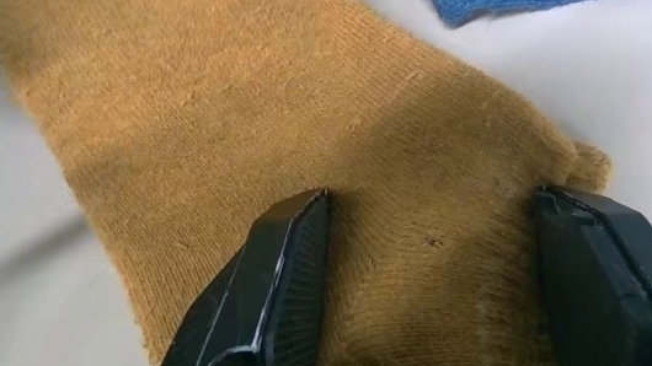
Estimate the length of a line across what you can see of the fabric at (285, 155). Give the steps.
Physical span ≈ 11.7 cm
Edge pixels: (57, 155), (603, 155)
Apparent span = 603 - 57 = 546 px
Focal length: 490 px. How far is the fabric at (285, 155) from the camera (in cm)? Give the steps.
Depth = focal length * physical span / apparent span = 490 * 11.7 / 546 = 10.5 cm
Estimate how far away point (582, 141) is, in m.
0.109
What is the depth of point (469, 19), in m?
0.127
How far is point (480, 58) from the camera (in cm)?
12.0
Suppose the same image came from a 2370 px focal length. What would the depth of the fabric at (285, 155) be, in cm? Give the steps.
Depth = focal length * physical span / apparent span = 2370 * 11.7 / 546 = 50.8 cm
